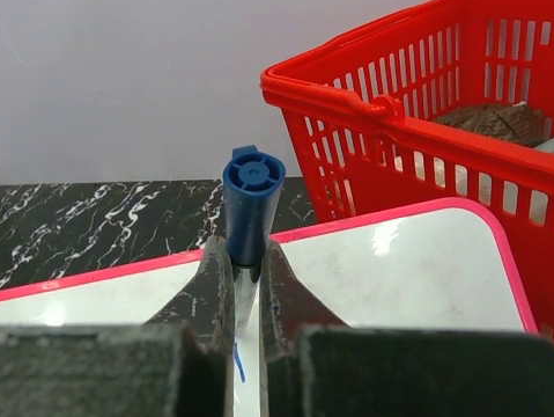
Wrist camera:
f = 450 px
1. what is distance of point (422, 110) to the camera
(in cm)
Point (422, 110) lies at roughly 52.9 centimetres from the camera.
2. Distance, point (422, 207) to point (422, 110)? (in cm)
Taking depth into account, point (422, 207) and point (422, 110) are 31.9 centimetres apart.
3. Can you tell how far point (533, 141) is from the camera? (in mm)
From the viewpoint of this photo, point (533, 141) is 466 millimetres away.
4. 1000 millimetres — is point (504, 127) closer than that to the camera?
yes
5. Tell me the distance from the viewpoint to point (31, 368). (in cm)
Along the camera's viewing axis, point (31, 368) is 3.2 centimetres out.
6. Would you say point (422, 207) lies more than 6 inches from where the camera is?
yes
